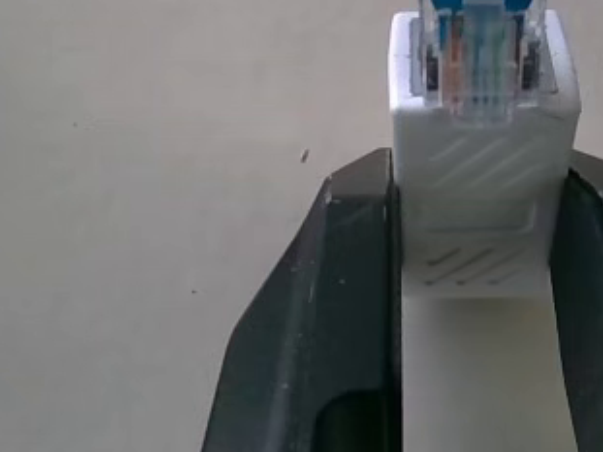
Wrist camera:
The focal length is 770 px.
Input: What's the z-distance of point (x=134, y=359) from the camera? Tell me briefly.
Output: Depth: 11.0 centimetres.
Input: Point to the white coupler. (Use missing if it's out of view.)
Output: (x=483, y=175)
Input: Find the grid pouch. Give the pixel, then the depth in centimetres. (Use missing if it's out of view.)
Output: missing
Input: Please compute the straight-line distance between point (x=315, y=35) and point (x=565, y=365). Tell me briefly.
Output: ~6.7 centimetres
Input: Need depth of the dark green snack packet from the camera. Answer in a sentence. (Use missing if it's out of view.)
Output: missing
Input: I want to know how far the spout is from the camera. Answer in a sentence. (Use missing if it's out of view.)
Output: missing
